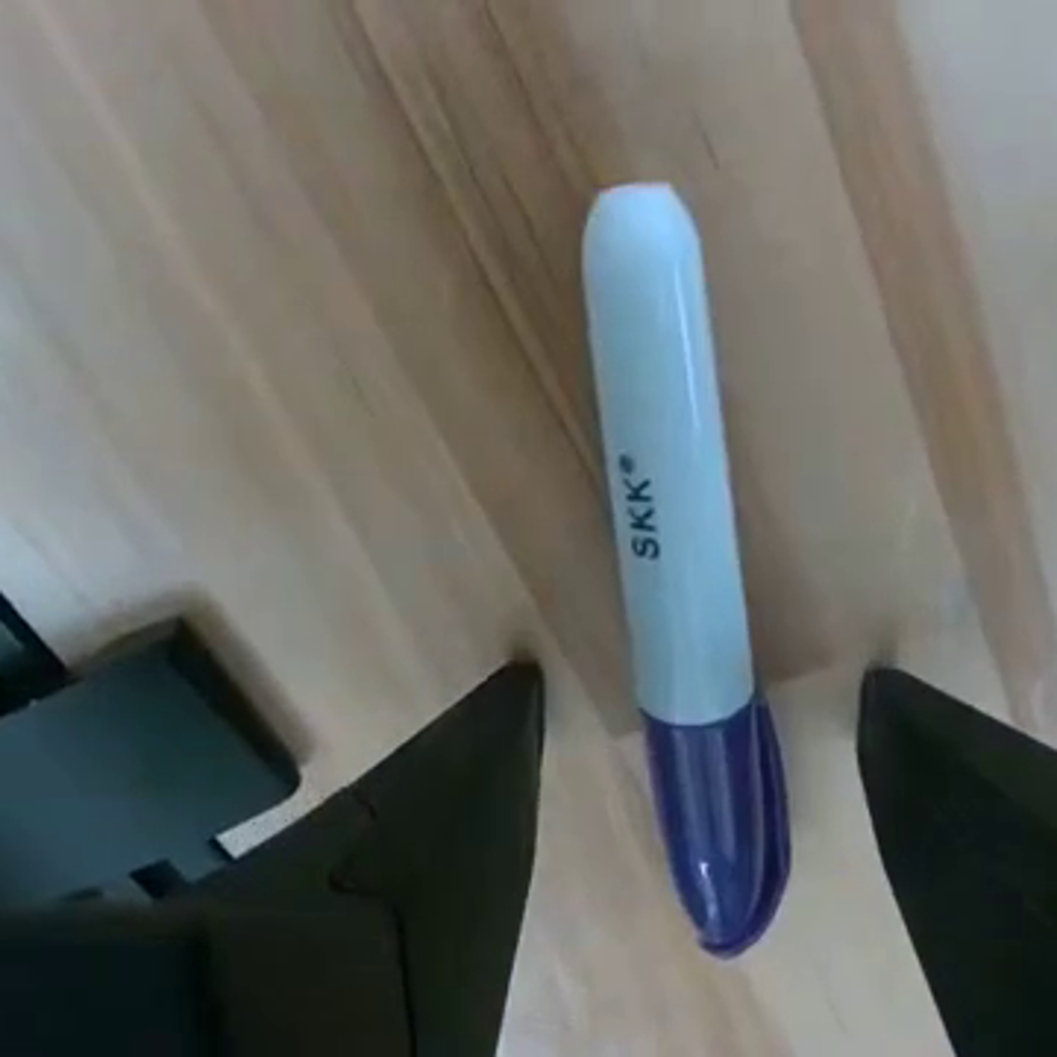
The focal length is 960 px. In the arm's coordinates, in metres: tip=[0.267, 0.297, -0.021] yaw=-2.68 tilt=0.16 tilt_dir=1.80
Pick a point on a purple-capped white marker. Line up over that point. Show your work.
Purple-capped white marker: at (712, 744)
Spot straight below the gripper: (700, 695)
Offset right in the picture ~ 0.000 m
Offset up in the picture ~ 0.010 m (measured in the arm's xy plane; from this camera angle, the point appears below the landing spot)
Picture right, in the arm's axes = (cos(yaw), sin(yaw)) = (cos(-2.68), sin(-2.68)) = (-0.895, -0.445)
Picture up, in the arm's axes = (-sin(yaw), cos(yaw)) = (0.445, -0.895)
Move = offset right * picture right + offset up * picture up = 0.000 * (-0.895, -0.445) + 0.010 * (0.445, -0.895) = (0.004, -0.009) m
Target = tip + move = (0.267, 0.297) + (0.004, -0.009) = (0.271, 0.288) m
Distance to move = sqrt(0.004**2 + (-0.009)**2) = 0.010 m
Lined up to begin with (within 0.02 m)? 0.010 < 0.02, so yes
